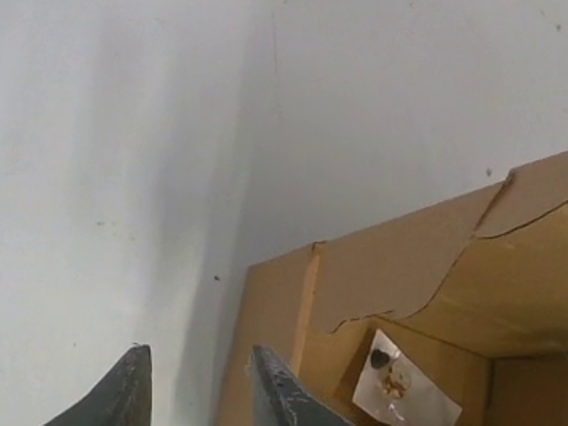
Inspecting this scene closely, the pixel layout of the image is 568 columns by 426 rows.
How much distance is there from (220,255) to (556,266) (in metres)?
0.141

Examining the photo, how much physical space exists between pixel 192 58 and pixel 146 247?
0.325ft

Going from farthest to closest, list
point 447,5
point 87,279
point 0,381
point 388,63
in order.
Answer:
point 447,5
point 388,63
point 87,279
point 0,381

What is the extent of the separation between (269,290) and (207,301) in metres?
0.031

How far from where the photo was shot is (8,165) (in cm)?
24.6

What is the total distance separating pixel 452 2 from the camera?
1.421 ft

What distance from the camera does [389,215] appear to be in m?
0.362

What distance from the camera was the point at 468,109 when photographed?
0.420 m

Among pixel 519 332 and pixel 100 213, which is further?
pixel 519 332

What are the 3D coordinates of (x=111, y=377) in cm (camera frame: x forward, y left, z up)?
(11.6, 3.4, -3.2)

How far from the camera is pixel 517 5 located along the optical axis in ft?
1.555

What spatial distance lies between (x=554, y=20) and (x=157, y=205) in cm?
36.2

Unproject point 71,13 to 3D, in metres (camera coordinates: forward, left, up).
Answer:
(0.277, 0.097, 0.090)

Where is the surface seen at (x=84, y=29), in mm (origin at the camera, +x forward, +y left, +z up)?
(279, 92, 83)

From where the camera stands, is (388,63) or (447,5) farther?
(447,5)

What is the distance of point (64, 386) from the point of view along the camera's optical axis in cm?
23.9

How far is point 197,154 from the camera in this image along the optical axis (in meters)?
0.299

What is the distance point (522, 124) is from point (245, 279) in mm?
251

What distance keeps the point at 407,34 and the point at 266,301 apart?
21.2 centimetres

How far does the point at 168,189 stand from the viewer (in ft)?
0.939

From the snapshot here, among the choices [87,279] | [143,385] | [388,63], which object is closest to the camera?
[143,385]

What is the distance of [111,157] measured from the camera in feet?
0.896

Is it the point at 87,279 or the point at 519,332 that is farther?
the point at 519,332
